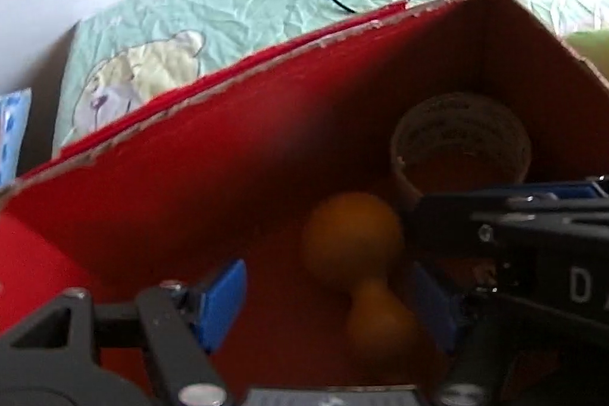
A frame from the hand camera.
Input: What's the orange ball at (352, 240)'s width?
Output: 5.2 cm
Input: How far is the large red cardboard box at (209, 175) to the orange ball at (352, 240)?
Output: 8.6 cm
